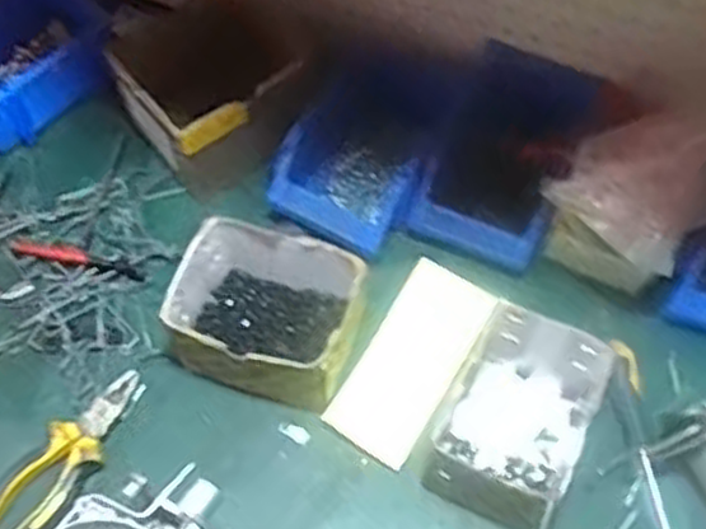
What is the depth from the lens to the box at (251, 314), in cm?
80.2
